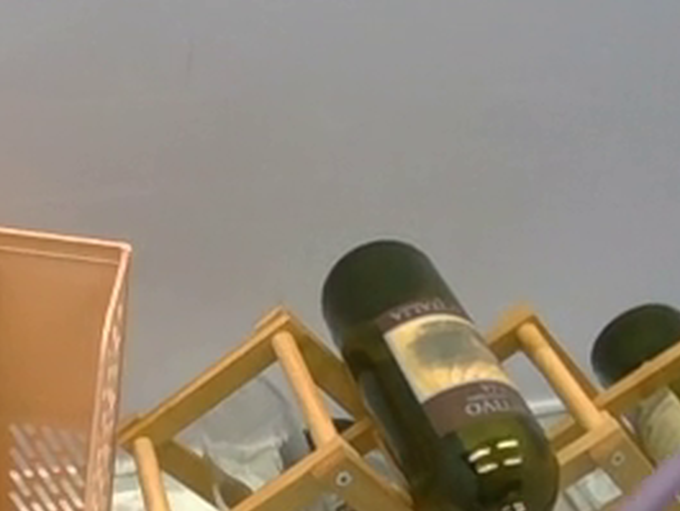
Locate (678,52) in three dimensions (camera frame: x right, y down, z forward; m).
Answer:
(0.241, -0.143, 0.875)

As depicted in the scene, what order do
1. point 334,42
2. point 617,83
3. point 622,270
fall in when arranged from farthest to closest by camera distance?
1. point 622,270
2. point 617,83
3. point 334,42

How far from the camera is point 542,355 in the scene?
0.65 meters

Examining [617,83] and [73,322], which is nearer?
[73,322]

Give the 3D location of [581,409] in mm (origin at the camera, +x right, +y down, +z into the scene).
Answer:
(127, 84, 614)

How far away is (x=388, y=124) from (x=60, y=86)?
23.6cm

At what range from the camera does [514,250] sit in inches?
35.96

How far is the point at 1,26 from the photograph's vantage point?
64.0cm

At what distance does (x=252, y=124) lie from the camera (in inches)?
29.48

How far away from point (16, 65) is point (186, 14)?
107mm

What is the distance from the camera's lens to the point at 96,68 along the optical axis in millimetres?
678

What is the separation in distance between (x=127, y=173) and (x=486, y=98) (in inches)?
10.31

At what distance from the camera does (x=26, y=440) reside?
660mm

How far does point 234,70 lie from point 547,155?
271 mm

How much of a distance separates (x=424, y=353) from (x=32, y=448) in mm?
252

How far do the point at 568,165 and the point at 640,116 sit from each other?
6.3 centimetres

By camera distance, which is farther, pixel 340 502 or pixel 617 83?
pixel 617 83

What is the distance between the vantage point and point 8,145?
0.68m

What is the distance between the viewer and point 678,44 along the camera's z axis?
2.856 ft

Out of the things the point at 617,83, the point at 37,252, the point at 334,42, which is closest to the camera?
the point at 37,252

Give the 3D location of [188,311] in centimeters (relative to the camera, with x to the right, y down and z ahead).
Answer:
(-11.2, 4.2, 80.9)

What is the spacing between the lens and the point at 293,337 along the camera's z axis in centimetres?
62.9
